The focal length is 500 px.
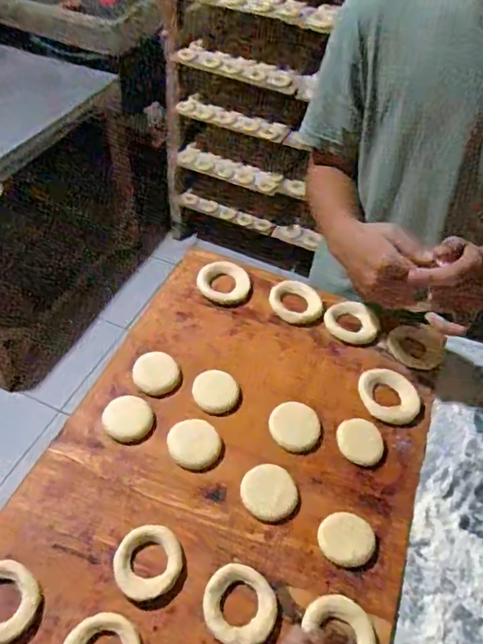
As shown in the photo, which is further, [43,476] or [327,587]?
[43,476]

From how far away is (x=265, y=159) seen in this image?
6.068ft

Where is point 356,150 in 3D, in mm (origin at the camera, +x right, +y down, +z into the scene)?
(173, -259, 761)

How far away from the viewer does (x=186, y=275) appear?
31.49 inches

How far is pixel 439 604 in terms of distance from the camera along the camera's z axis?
1.735ft

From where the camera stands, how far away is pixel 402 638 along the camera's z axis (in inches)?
19.90

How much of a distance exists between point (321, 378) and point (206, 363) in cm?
16.1

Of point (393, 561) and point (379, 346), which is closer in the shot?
point (393, 561)

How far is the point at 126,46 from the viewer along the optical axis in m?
1.887

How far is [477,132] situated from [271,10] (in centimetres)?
114.7

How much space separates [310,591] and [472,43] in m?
0.669

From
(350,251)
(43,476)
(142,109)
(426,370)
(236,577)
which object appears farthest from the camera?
(142,109)

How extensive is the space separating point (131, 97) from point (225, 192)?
522mm

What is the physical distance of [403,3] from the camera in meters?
0.636

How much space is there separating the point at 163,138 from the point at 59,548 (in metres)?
1.788

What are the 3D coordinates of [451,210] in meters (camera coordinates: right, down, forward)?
(0.303, -0.162, 0.731)

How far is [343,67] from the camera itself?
717mm

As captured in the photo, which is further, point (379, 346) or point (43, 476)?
point (379, 346)

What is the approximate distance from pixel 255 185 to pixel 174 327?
4.144ft

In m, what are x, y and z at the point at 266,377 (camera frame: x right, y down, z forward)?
(0.034, 0.076, 0.689)

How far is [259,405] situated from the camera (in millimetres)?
659

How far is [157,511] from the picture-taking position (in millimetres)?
566

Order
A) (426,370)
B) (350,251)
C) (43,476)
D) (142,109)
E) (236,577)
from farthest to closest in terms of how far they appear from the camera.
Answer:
1. (142,109)
2. (426,370)
3. (350,251)
4. (43,476)
5. (236,577)
